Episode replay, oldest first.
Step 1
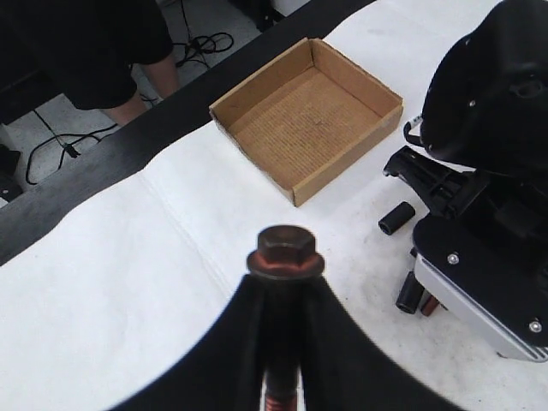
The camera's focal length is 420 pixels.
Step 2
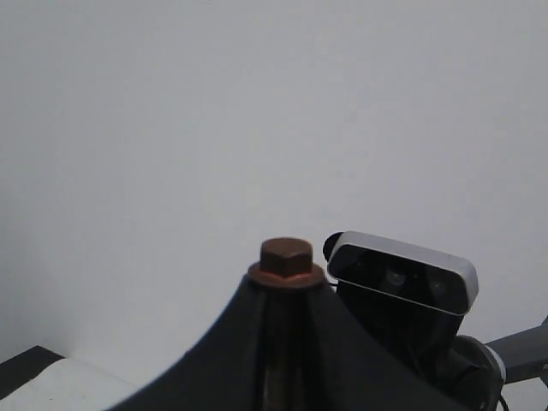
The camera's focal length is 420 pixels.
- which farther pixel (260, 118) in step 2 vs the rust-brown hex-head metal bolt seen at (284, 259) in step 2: pixel (260, 118) in step 2
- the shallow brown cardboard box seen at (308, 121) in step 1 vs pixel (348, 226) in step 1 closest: pixel (348, 226) in step 1
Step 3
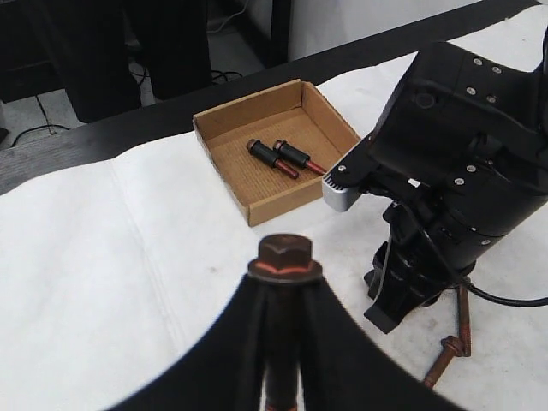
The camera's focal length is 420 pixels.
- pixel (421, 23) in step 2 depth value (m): 0.496
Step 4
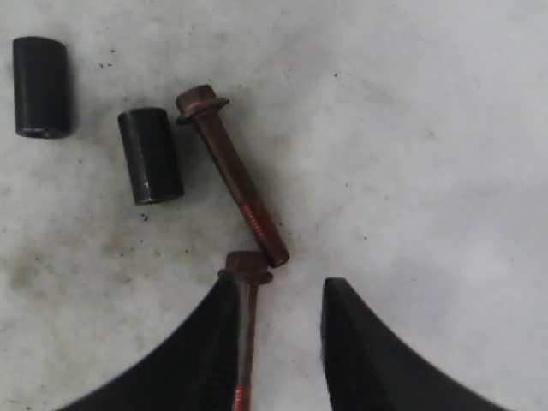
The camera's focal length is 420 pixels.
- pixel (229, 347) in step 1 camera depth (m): 0.079
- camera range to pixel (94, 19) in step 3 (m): 0.815
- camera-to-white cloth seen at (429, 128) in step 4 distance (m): 0.175
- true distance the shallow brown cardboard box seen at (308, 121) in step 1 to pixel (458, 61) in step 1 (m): 0.301
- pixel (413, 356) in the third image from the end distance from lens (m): 0.224
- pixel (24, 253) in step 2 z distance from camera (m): 0.659
